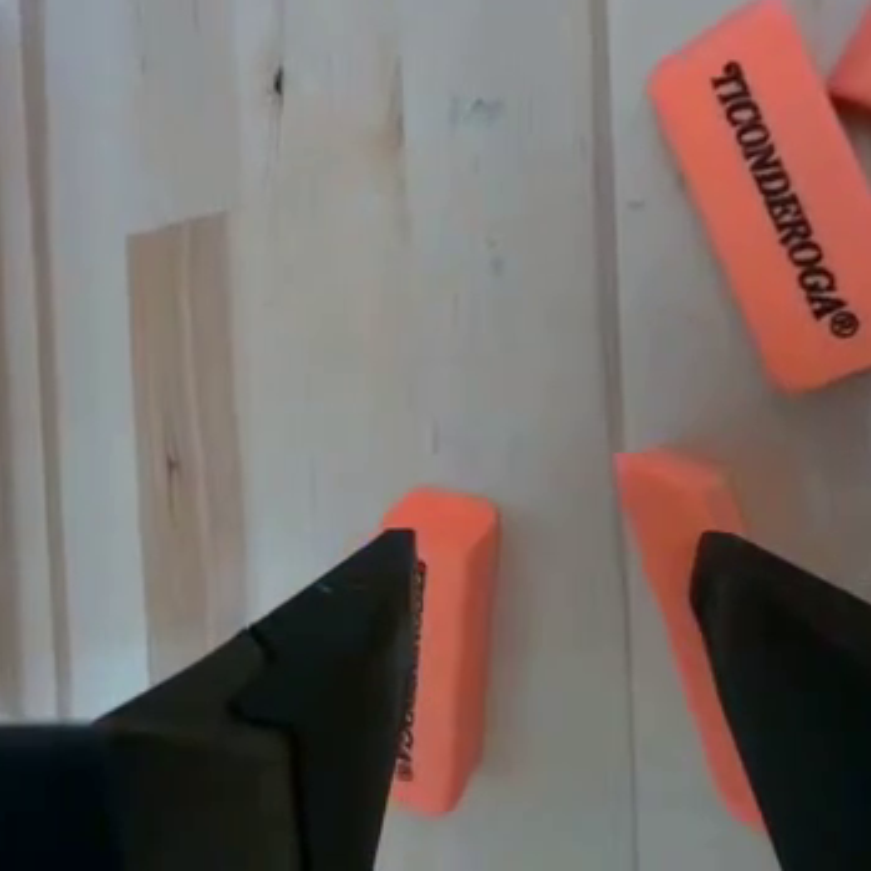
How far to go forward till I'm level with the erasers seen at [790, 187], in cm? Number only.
2.2

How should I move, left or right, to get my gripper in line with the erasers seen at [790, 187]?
right

